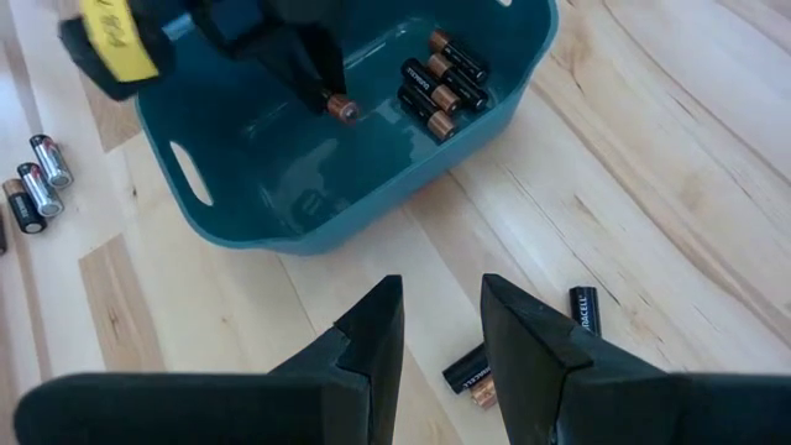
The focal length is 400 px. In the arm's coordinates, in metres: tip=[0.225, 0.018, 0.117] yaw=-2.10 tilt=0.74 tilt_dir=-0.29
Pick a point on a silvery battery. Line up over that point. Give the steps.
Silvery battery: pixel (45, 147)
Going straight down, the gripper lands at: (468, 336)
Gap right in the picture ≈ -0.321 m
Gap up in the picture ≈ 0.146 m
Picture right, in the arm's axes = (cos(yaw), sin(yaw)) = (cos(-2.10), sin(-2.10)) = (-0.505, -0.863)
Picture up, in the arm's axes = (-sin(yaw), cos(yaw)) = (0.863, -0.505)
Move = gap right · picture right + gap up · picture up = -0.321 · (-0.505, -0.863) + 0.146 · (0.863, -0.505) = (0.288, 0.203) m
New position = tip + move = (0.225, 0.018) + (0.288, 0.203) = (0.513, 0.221) m
Distance to move = √(0.288² + 0.203²) = 0.352 m
Lined up already (within 0.02 m)? 0.352 ≥ 0.02, so no
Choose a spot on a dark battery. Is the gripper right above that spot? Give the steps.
Dark battery: pixel (443, 45)
Going straight down, the gripper lands at: (468, 336)
Gap right in the picture ≈ -0.005 m
Gap up in the picture ≈ 0.189 m
Picture right, in the arm's axes = (cos(yaw), sin(yaw)) = (cos(-2.10), sin(-2.10)) = (-0.505, -0.863)
Picture up, in the arm's axes = (-sin(yaw), cos(yaw)) = (0.863, -0.505)
Move = gap right · picture right + gap up · picture up = -0.005 · (-0.505, -0.863) + 0.189 · (0.863, -0.505) = (0.166, -0.091) m
New position = tip + move = (0.225, 0.018) + (0.166, -0.091) = (0.391, -0.073) m
Distance to move = √(0.166² + (-0.091)²) = 0.189 m
Lined up (within 0.02 m)? 0.189 ≥ 0.02, so no
